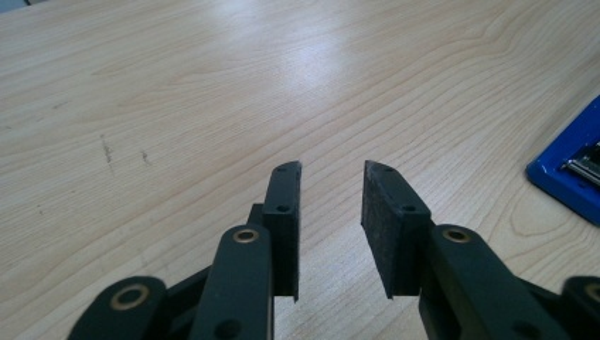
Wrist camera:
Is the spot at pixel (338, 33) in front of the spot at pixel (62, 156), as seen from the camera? No
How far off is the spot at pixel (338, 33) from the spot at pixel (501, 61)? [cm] 13.6 centimetres
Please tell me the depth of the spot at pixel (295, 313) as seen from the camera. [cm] 13.9 centimetres
